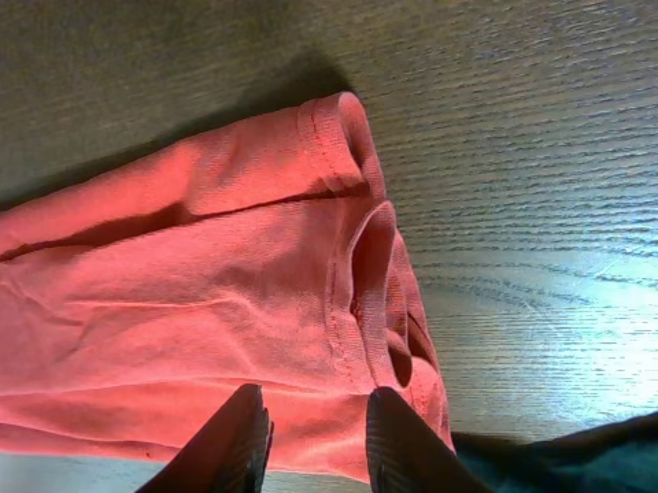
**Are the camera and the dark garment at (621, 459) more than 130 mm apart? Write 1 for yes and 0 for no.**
1

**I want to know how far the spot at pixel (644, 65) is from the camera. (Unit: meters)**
0.123 m.

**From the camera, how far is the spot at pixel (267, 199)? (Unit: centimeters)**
15.3 cm.

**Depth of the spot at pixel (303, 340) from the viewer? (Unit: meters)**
0.151 m.

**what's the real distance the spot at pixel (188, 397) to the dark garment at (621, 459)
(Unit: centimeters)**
19.2 cm.

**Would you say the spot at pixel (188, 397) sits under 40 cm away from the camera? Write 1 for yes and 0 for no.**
1

